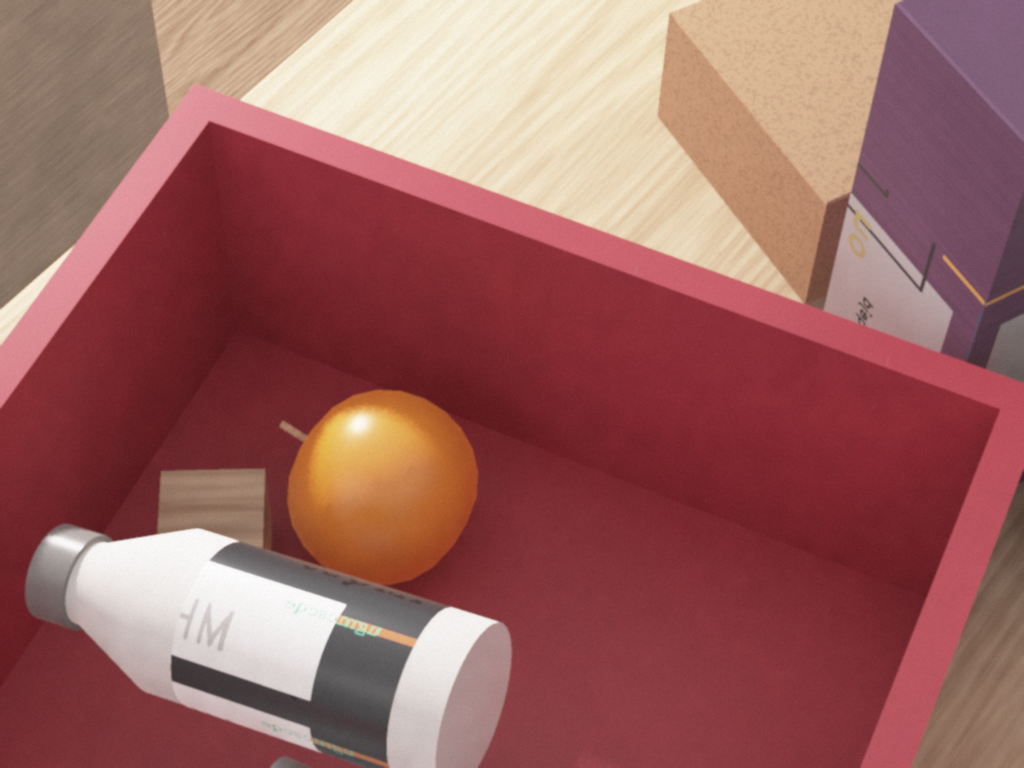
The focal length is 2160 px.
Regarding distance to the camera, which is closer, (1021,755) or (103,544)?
(103,544)

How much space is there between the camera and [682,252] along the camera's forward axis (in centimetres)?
84.7

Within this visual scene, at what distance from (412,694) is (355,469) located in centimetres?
12.8

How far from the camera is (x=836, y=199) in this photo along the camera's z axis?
0.786 metres

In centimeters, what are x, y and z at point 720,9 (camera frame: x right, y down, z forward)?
(8.1, -14.6, 84.0)

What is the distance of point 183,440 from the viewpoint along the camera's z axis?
2.581 ft

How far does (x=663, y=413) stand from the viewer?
738mm

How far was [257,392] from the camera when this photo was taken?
800mm

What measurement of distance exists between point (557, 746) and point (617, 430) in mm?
113

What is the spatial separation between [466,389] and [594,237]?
10.6 centimetres

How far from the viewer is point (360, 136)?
2.882 ft

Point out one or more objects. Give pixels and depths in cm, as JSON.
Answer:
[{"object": "bottle", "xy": [282, 644], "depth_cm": 60.8}]

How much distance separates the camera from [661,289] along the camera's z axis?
0.686m

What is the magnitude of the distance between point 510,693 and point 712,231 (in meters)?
0.221

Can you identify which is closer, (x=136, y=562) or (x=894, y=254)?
(x=136, y=562)

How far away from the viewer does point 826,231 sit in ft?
2.620

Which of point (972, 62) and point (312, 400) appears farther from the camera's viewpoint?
point (312, 400)

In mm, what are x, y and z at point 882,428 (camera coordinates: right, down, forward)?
(119, 14, 692)
